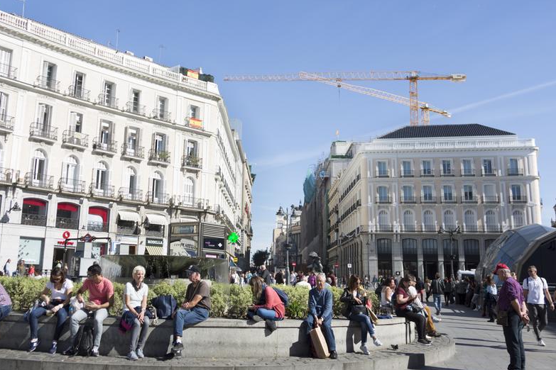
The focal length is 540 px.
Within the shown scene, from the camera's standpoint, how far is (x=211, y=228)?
3441cm

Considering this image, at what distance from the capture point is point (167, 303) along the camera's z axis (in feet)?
27.9

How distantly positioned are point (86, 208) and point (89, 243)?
3.56 meters

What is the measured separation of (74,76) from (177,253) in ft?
57.3

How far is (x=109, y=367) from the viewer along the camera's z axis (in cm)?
739

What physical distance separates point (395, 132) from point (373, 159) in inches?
247

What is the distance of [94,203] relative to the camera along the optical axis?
1472 inches

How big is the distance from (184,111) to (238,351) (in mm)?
37289

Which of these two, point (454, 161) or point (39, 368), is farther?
point (454, 161)

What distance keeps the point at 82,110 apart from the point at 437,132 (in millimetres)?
47538

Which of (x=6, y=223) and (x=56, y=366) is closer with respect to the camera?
(x=56, y=366)

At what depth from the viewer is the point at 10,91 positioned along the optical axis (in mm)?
34246

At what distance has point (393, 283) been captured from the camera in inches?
516

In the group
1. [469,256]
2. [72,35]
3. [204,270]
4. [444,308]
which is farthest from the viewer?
[469,256]

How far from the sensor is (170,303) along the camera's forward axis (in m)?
8.54

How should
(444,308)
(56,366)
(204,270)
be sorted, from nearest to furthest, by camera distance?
(56,366) < (204,270) < (444,308)

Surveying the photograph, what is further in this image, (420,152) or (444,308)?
(420,152)

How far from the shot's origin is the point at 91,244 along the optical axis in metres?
34.7

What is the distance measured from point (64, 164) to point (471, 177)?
47.5 m

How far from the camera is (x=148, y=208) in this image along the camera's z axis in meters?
40.4

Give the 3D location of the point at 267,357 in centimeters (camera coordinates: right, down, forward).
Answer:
(-18, 264, 851)

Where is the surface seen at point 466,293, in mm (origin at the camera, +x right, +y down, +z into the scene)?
(10533, 6059, 32251)

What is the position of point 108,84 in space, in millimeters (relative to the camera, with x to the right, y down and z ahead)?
(-12819, -7617, 39988)
